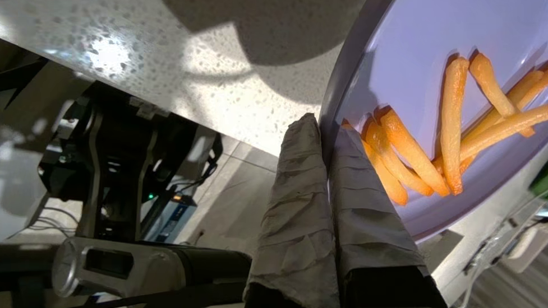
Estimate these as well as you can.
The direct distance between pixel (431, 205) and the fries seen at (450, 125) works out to 6.2 cm.
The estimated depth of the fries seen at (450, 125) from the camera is 16.4 cm.
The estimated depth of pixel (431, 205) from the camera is 20.9 cm.
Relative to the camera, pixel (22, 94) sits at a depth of 77.3 cm.
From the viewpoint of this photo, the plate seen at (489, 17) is 14.6 cm away.
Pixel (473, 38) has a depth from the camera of 15.0 cm.
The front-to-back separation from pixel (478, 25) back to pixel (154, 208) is 93.3 cm.
